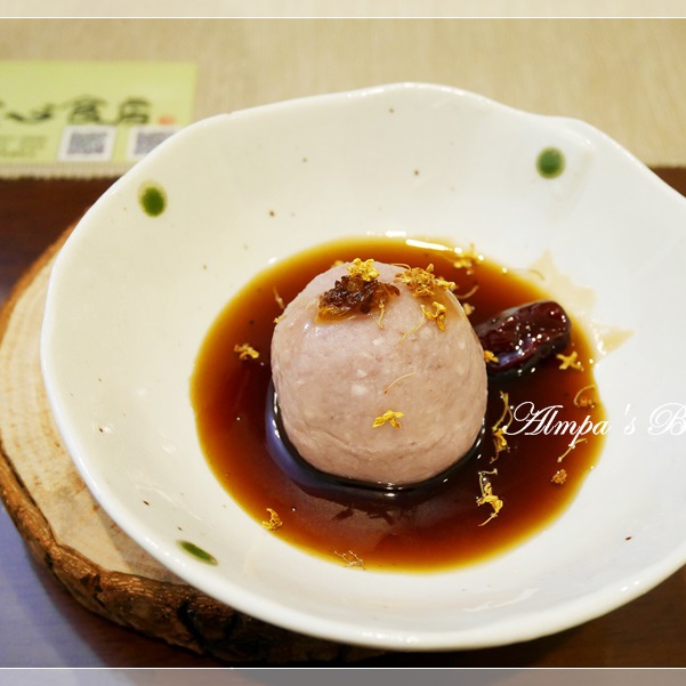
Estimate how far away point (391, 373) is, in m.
0.17
